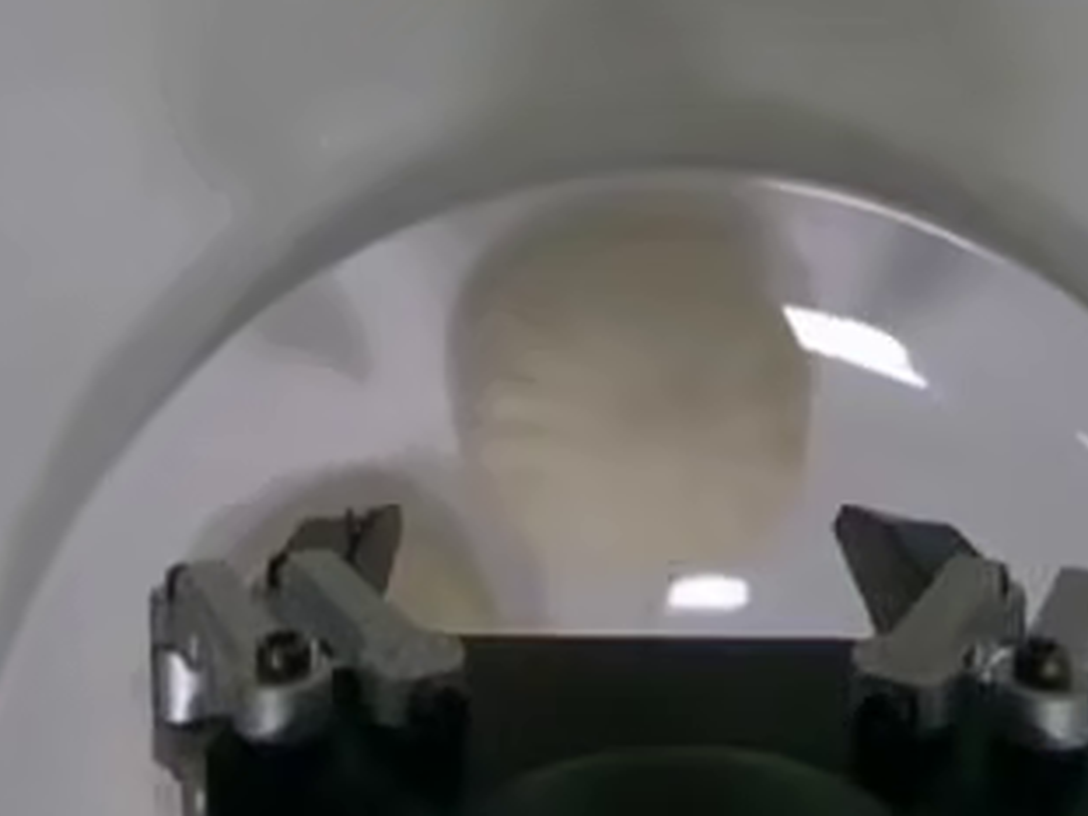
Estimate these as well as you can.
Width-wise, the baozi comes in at 8.4 cm.
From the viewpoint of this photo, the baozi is 27.1 cm away.
